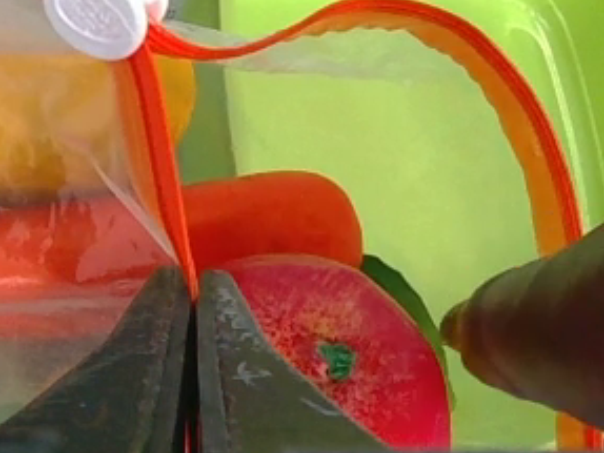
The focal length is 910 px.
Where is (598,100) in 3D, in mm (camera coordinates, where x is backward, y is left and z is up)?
(-611, -192, 83)

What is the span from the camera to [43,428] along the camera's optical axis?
81mm

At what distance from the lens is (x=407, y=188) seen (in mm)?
519

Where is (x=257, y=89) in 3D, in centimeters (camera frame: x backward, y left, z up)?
(-45.9, 2.3, 7.0)

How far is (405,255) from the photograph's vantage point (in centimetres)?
51.0

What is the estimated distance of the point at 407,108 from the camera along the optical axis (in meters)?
0.53

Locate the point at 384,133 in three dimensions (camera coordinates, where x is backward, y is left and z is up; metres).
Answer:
(-0.514, -0.044, 0.052)

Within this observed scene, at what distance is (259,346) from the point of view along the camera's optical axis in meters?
0.11

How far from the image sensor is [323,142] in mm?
483

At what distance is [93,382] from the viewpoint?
3.67 inches

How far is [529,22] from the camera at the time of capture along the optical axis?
60.9 centimetres

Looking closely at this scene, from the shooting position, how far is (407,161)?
522mm
